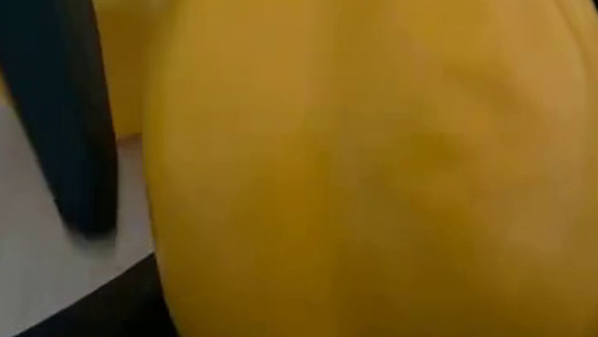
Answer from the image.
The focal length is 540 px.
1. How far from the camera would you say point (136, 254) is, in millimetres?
184 mm
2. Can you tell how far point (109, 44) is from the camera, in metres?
0.173 m
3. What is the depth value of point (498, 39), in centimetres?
6.2 cm
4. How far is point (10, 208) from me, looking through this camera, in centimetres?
18.9 cm
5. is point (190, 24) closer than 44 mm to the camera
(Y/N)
N
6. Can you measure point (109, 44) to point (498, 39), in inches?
5.5 in
